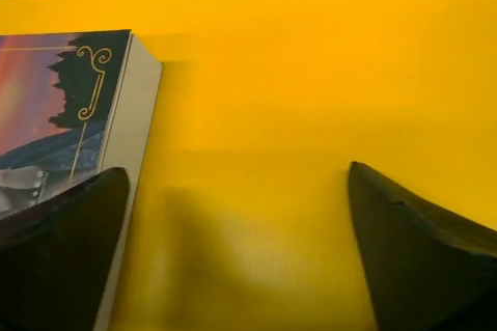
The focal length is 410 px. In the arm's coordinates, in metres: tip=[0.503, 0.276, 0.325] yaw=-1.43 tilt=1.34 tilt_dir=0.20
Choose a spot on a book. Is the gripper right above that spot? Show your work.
Book: at (24, 115)
Spot straight below the gripper: (246, 187)
Offset right in the image ≈ -0.082 m
Offset up in the image ≈ 0.026 m
Image right, in the arm's axes = (cos(yaw), sin(yaw)) = (cos(-1.43), sin(-1.43)) = (0.140, -0.990)
Image up, in the arm's axes = (-sin(yaw), cos(yaw)) = (0.990, 0.140)
Move = offset right × image right + offset up × image up = -0.082 × (0.140, -0.990) + 0.026 × (0.990, 0.140) = (0.014, 0.085) m
Goal = tip + move = (0.503, 0.276) + (0.014, 0.085) = (0.517, 0.361) m
Length of the move = √(0.014² + 0.085²) = 0.086 m
Lined up (within 0.02 m)? 0.086 ≥ 0.02, so no
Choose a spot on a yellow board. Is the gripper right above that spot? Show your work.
Yellow board: at (437, 78)
Spot straight below the gripper: (246, 187)
Offset right in the image ≈ 0.078 m
Offset up in the image ≈ 0.036 m
Image right, in the arm's axes = (cos(yaw), sin(yaw)) = (cos(-1.43), sin(-1.43)) = (0.140, -0.990)
Image up, in the arm's axes = (-sin(yaw), cos(yaw)) = (0.990, 0.140)
Move = offset right × image right + offset up × image up = 0.078 × (0.140, -0.990) + 0.036 × (0.990, 0.140) = (0.047, -0.072) m
Goal = tip + move = (0.503, 0.276) + (0.047, -0.072) = (0.550, 0.204) m
Length of the move = √(0.047² + (-0.072)²) = 0.086 m
Lined up (within 0.02 m)? 0.086 ≥ 0.02, so no
